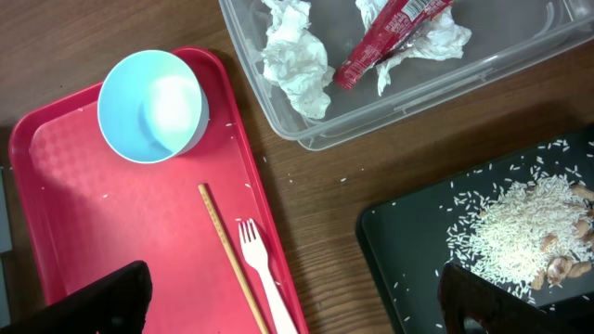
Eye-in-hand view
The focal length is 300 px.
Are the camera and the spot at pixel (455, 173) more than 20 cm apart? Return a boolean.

true

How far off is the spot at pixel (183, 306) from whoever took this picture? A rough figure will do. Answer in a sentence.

Seen from the camera, the spot at pixel (183, 306) lies at a depth of 35 cm.

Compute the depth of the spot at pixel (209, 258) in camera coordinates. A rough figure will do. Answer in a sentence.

The z-distance from the camera to the spot at pixel (209, 258) is 34 cm.

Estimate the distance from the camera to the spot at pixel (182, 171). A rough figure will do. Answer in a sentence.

Measured from the camera, the spot at pixel (182, 171) is 35 cm away.

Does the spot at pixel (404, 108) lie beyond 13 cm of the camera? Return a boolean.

true

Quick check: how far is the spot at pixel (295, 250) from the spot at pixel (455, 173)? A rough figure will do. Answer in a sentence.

Taking depth into account, the spot at pixel (295, 250) and the spot at pixel (455, 173) are 19 cm apart.

